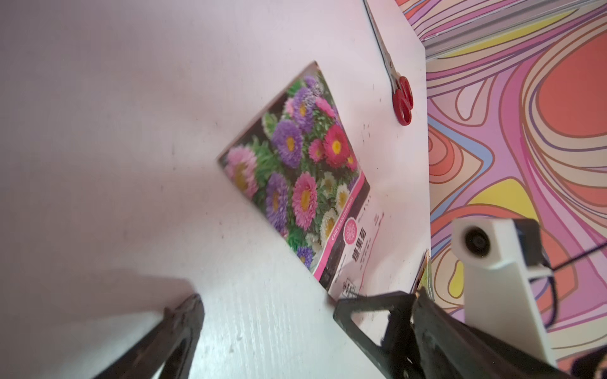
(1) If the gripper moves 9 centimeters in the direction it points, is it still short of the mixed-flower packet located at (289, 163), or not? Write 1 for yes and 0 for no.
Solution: 0
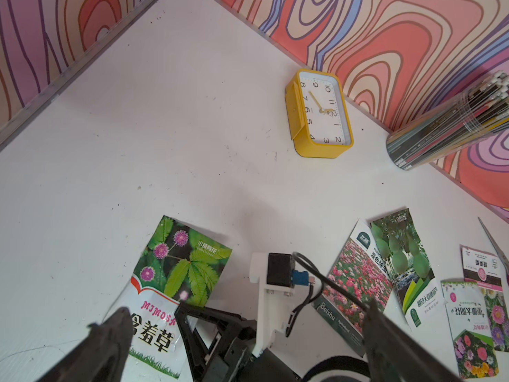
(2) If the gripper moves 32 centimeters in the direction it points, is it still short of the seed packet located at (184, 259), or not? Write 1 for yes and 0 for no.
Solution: 0
